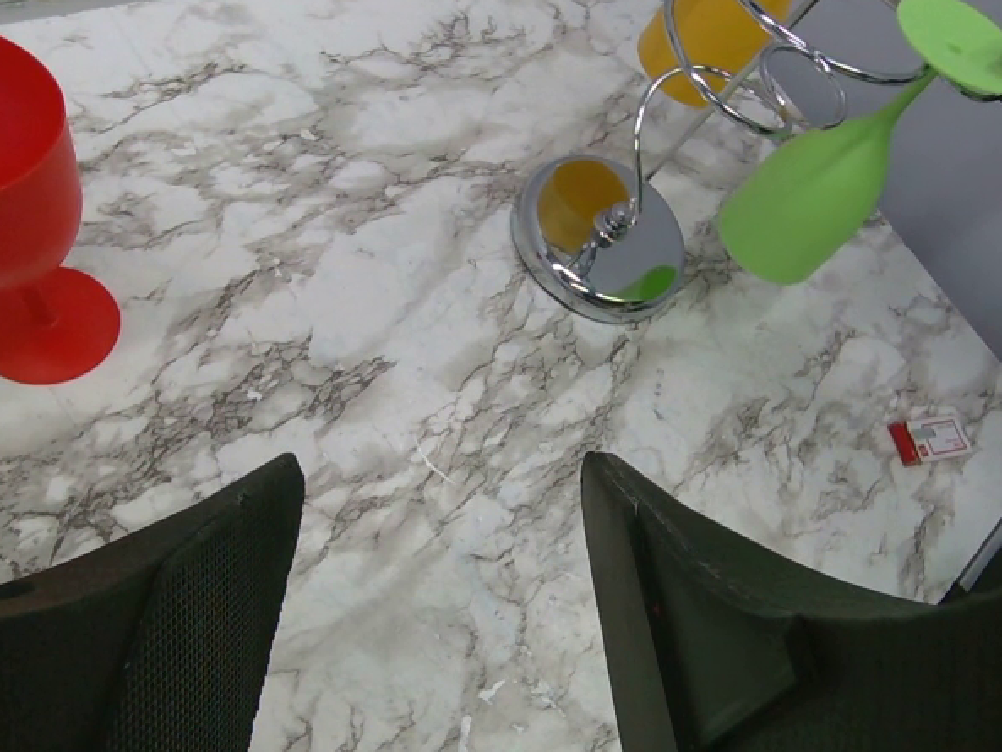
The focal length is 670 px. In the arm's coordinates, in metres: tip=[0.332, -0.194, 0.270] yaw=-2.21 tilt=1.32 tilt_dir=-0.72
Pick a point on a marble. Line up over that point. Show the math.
Marble: pixel (308, 149)
Spot straight below the gripper: (314, 601)
Offset right in the picture ≈ -0.035 m
Offset up in the picture ≈ 0.309 m
Picture right, in the arm's axes = (cos(yaw), sin(yaw)) = (cos(-2.21), sin(-2.21)) = (-0.597, -0.803)
Picture up, in the arm's axes = (-sin(yaw), cos(yaw)) = (0.803, -0.597)
Move = offset right · picture right + offset up · picture up = -0.035 · (-0.597, -0.803) + 0.309 · (0.803, -0.597) = (0.269, -0.156) m
Target = tip + move = (0.332, -0.194) + (0.269, -0.156) = (0.601, -0.350) m
Distance to move = √(0.269² + (-0.156)²) = 0.311 m
Lined up to begin with (within 0.02 m)? 0.311 ≥ 0.02, so no
